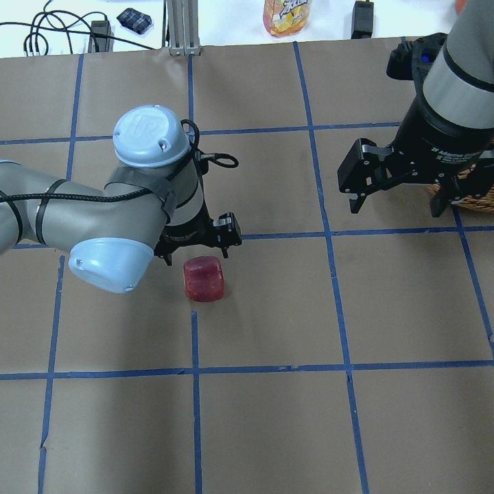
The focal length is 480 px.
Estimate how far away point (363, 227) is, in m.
0.872
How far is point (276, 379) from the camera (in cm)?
77.2
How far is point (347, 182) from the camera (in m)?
0.505
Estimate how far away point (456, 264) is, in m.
0.836
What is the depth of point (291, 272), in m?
0.845
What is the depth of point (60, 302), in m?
0.848
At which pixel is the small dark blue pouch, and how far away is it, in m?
(138, 22), 1.202 m
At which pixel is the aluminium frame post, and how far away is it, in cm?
(182, 16), 97.2 cm
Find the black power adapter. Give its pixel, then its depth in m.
(362, 12), 1.174 m
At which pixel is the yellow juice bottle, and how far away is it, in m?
(281, 18), 1.139 m
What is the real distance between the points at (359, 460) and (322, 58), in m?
0.797
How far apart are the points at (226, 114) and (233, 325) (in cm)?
44.6
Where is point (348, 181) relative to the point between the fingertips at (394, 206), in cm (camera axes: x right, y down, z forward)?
-7.3, -2.2, -5.5
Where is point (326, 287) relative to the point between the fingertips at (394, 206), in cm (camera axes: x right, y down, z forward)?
0.2, 11.8, 27.2
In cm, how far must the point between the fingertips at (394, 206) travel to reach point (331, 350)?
31.6
